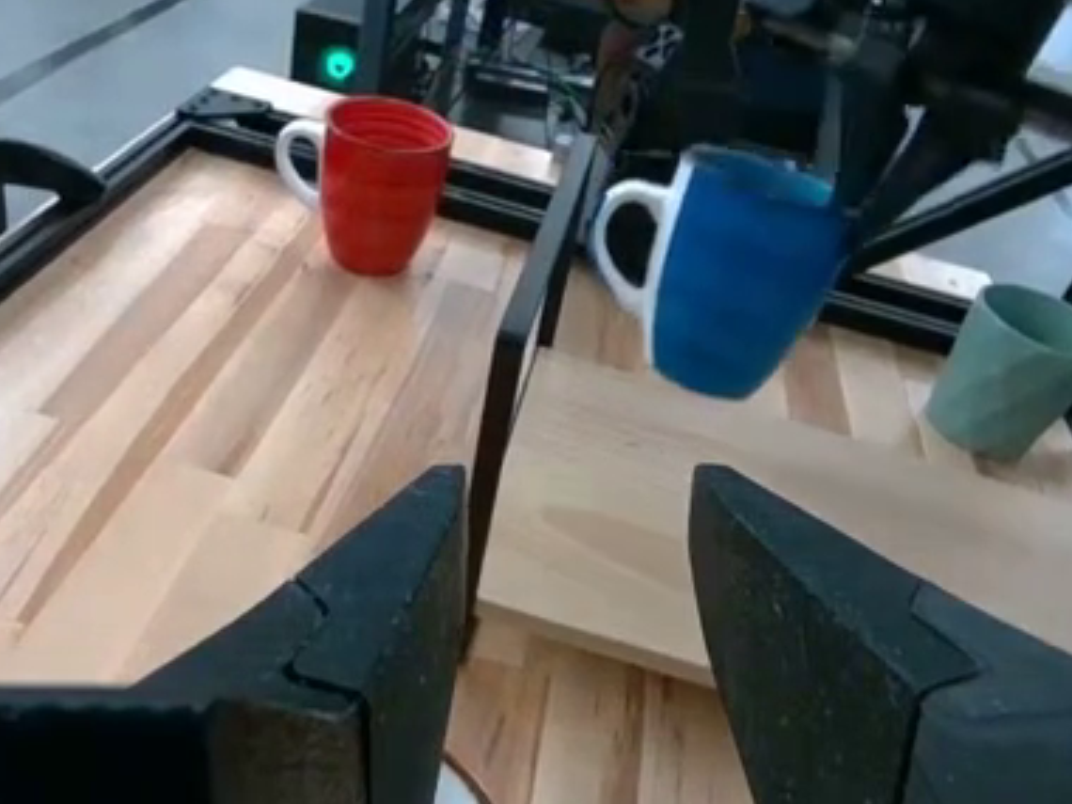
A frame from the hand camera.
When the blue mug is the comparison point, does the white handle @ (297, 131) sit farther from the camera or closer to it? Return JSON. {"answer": "farther"}
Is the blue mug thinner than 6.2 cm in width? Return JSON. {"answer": false}
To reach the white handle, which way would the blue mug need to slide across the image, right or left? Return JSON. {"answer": "left"}
